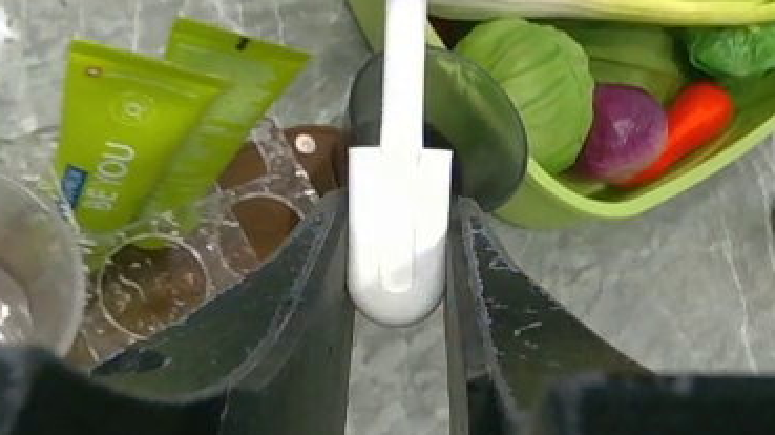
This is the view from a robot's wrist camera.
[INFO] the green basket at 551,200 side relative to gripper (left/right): Right
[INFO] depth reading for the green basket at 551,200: 0.44 metres
